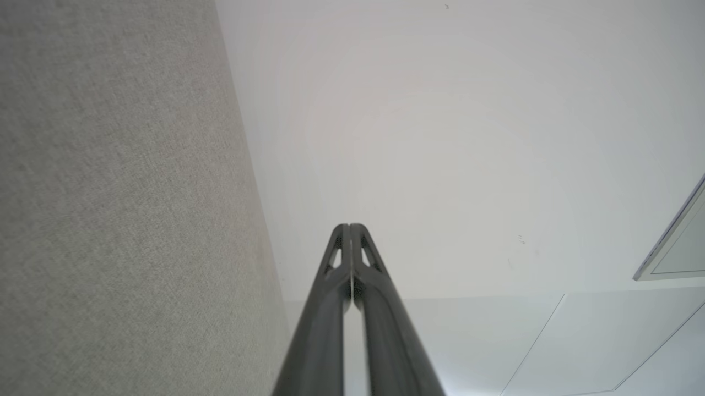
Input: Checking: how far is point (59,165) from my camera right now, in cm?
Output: 12.4
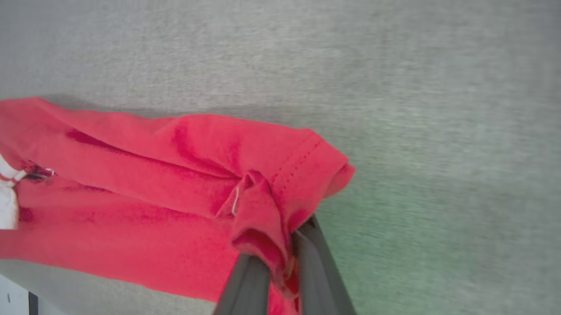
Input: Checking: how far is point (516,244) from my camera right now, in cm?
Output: 9.5
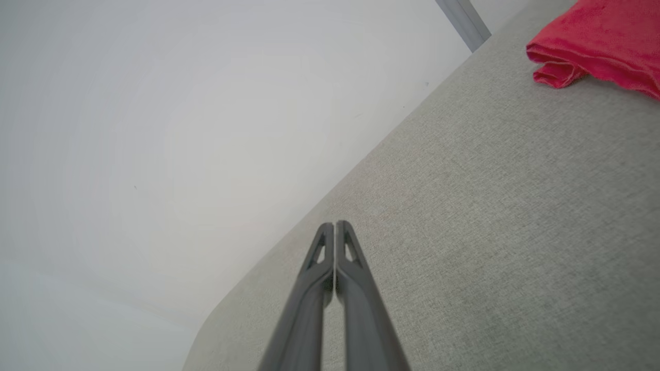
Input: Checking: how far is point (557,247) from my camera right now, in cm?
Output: 14.8
